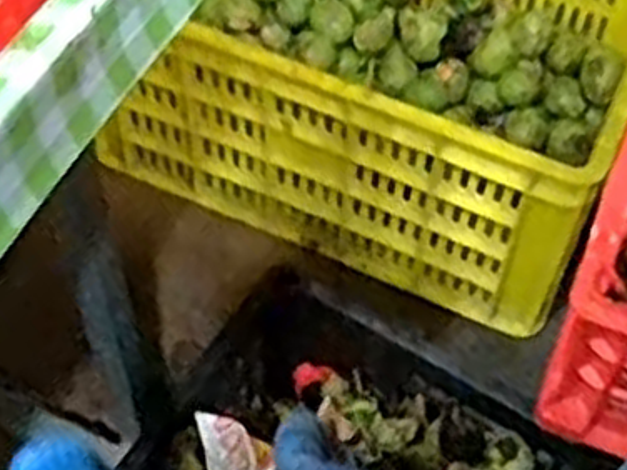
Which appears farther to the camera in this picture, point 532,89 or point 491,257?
point 532,89

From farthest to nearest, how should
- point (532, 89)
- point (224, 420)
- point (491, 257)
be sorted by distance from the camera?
point (532, 89)
point (491, 257)
point (224, 420)

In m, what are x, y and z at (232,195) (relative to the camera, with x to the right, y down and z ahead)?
(-0.081, -0.040, 1.171)

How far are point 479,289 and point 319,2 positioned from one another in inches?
14.63

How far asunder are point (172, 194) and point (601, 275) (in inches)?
28.70

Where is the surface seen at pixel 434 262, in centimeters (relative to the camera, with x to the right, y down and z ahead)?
(11.5, 2.6, 109.4)

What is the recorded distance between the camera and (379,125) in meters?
0.968

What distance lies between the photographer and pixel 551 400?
24.60 inches

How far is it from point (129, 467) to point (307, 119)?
35.5cm

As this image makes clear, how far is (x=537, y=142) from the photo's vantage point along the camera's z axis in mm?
1190

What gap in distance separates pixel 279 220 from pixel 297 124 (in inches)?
6.26

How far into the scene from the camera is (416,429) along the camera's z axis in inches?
33.34

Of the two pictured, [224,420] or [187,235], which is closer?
[224,420]

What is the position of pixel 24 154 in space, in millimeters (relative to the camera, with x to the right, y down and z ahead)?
(-111, -31, 449)

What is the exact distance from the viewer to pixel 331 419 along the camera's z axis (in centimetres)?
85.3

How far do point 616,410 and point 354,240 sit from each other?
0.549 metres

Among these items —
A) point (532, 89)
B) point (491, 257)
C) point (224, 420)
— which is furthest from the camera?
point (532, 89)

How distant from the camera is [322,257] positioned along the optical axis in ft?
3.900

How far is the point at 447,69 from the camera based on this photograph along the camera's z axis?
121.3cm

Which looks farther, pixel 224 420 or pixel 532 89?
pixel 532 89

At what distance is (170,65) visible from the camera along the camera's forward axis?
1046 mm

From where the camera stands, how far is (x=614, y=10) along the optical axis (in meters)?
1.191

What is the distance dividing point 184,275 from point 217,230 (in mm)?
89
